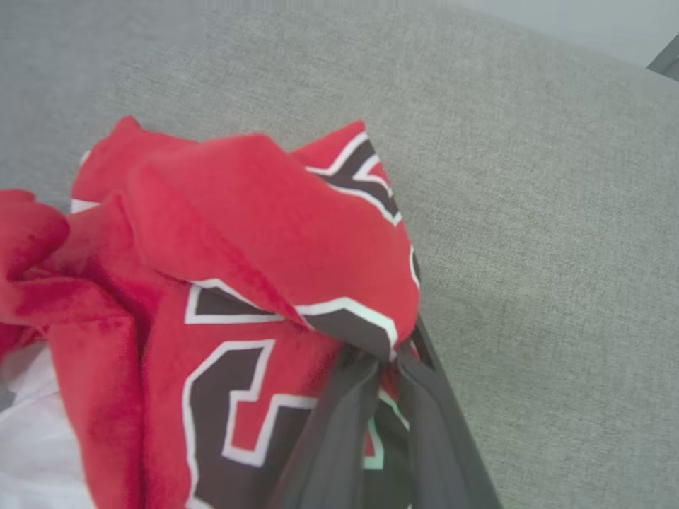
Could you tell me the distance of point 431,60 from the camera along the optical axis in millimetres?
221

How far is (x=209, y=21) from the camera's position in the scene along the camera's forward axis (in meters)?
0.229

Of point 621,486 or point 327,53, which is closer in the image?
point 621,486

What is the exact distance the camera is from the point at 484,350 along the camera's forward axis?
166 mm

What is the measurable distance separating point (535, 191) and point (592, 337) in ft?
0.281

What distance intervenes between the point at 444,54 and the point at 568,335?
191mm

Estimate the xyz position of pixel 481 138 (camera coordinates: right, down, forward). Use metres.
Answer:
(0.085, -0.070, 0.201)

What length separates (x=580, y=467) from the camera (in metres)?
0.152

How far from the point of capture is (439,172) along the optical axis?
193mm

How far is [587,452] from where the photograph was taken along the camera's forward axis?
15.4 cm

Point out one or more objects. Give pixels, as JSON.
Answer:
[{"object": "garment", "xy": [227, 232]}]

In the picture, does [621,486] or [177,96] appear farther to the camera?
[177,96]

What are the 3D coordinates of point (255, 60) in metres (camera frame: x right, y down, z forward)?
(-0.050, -0.118, 0.217)

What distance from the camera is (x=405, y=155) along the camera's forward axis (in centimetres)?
19.6

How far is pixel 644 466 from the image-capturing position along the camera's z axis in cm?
15.2

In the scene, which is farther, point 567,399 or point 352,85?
point 352,85

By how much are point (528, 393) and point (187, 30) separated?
28.8 centimetres
